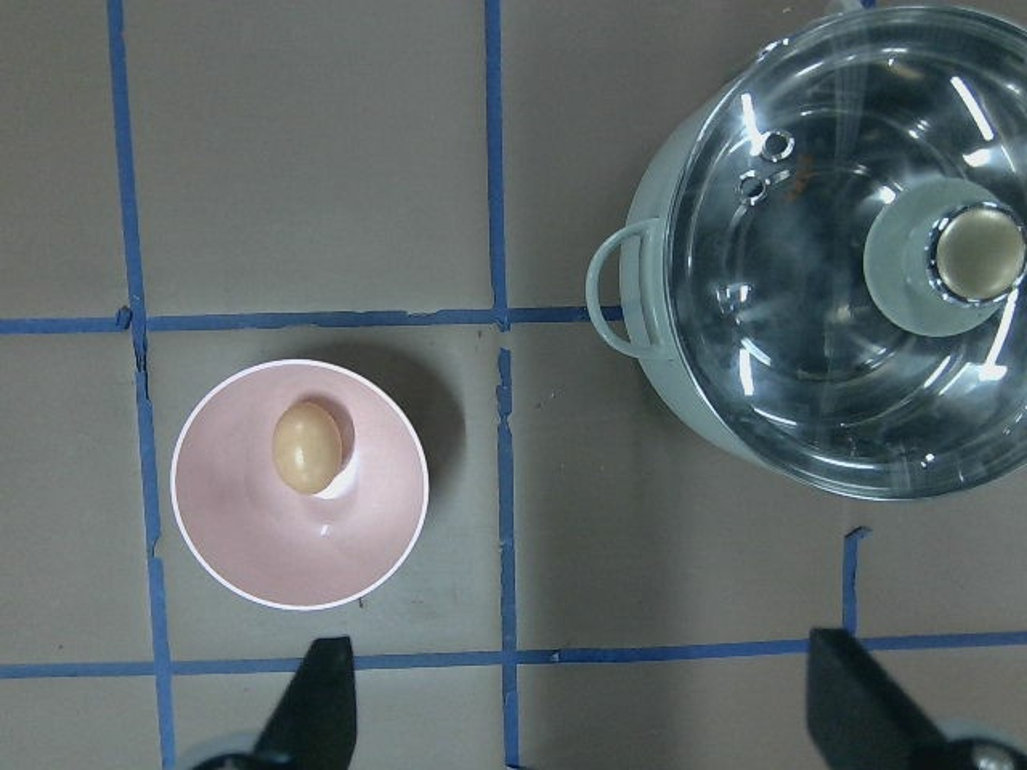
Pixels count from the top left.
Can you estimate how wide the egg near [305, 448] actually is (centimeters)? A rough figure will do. Close to 4 cm.
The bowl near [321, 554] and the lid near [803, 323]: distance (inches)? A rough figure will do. Around 13 in, point to point.
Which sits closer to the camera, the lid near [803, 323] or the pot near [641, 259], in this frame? The pot is the nearer one.
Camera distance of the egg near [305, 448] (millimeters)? 460 mm or so.
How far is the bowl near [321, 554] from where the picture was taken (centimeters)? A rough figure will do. Estimated at 47 cm.
